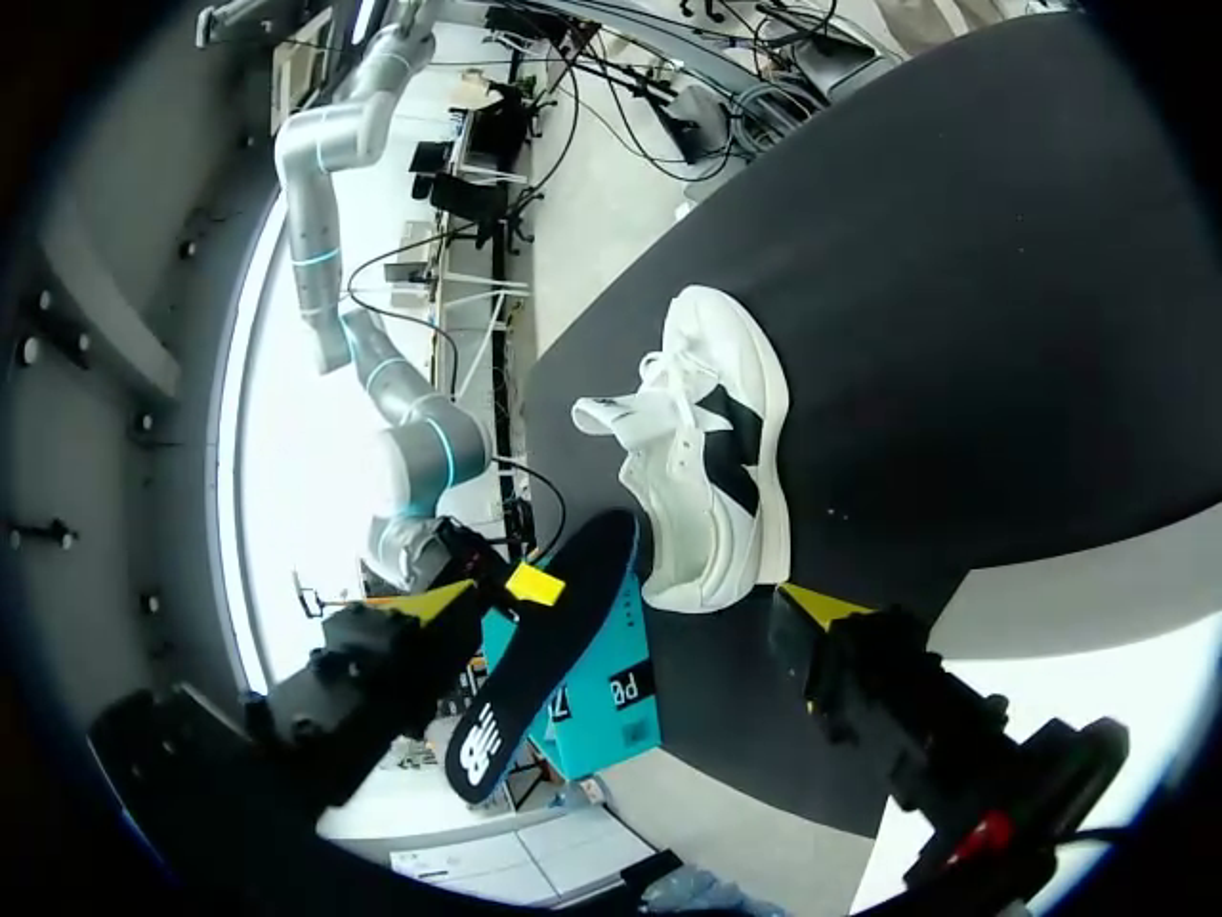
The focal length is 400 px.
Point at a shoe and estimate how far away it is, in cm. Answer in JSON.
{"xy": [697, 430], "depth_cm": 29.0}
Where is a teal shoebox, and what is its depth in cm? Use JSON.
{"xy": [600, 717], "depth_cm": 44.6}
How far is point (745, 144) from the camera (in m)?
0.858
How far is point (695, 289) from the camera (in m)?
0.344
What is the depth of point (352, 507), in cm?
259.9
